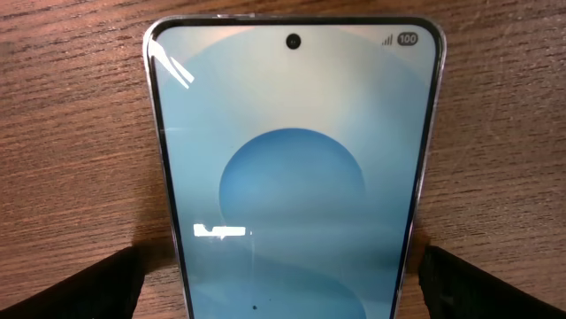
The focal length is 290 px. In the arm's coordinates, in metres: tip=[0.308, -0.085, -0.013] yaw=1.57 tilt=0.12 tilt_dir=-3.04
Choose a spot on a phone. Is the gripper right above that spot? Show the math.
Phone: at (294, 97)
Spot straight below the gripper: (281, 261)
Error right in the picture ≈ 0.004 m
Error up in the picture ≈ 0.054 m
Picture right, in the arm's axes = (cos(yaw), sin(yaw)) = (cos(1.57), sin(1.57)) = (0.001, 1.000)
Picture up, in the arm's axes = (-sin(yaw), cos(yaw)) = (-1.000, 0.001)
Move = error right * picture right + error up * picture up = 0.004 * (0.001, 1.000) + 0.054 * (-1.000, 0.001) = (-0.054, 0.004) m
New position = tip + move = (0.308, -0.085) + (-0.054, 0.004) = (0.254, -0.081) m
Distance to move = sqrt((-0.054)^2 + 0.004^2) = 0.054 m
Lined up (within 0.02 m)? 0.054 >= 0.02, so no
